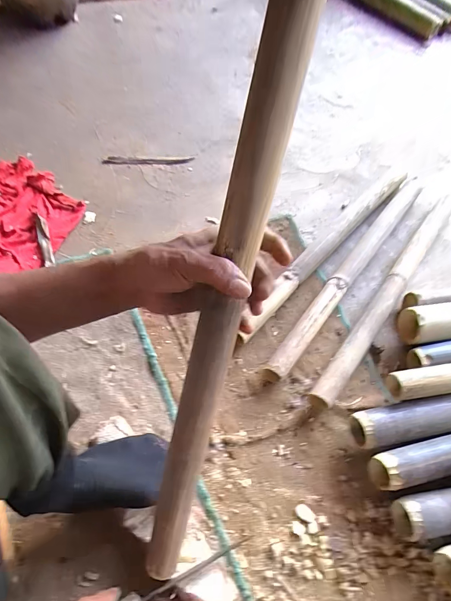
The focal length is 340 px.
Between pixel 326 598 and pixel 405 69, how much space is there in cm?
150.2

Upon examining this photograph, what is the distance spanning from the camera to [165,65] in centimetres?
116.1

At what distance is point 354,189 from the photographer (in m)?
0.951

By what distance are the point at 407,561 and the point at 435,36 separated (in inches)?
60.83

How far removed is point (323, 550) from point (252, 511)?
12.8 centimetres

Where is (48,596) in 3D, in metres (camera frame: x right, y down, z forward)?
(-0.262, 0.437, 0.400)

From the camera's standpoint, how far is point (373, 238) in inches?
30.71

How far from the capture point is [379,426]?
1.703ft

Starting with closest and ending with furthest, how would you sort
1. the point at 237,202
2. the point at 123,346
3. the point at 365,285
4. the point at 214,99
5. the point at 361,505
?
1. the point at 237,202
2. the point at 361,505
3. the point at 123,346
4. the point at 365,285
5. the point at 214,99

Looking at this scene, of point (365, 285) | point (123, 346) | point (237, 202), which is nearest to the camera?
point (237, 202)

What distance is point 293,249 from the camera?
0.812 metres

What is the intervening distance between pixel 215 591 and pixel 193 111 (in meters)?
1.123

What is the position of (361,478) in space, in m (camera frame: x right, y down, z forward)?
(0.240, 0.321, 0.540)

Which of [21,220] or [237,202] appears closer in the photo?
[237,202]

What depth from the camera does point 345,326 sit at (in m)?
0.719

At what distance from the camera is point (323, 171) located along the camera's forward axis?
3.201 feet

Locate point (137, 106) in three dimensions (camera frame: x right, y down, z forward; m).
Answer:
(-0.237, -0.482, 1.048)

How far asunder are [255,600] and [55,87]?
1268 mm

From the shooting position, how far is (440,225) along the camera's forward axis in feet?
2.844

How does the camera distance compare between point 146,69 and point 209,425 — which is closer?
point 209,425

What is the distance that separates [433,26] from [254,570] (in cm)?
161.5

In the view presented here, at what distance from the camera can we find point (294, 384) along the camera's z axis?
0.632 meters

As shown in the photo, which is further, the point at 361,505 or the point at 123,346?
the point at 123,346
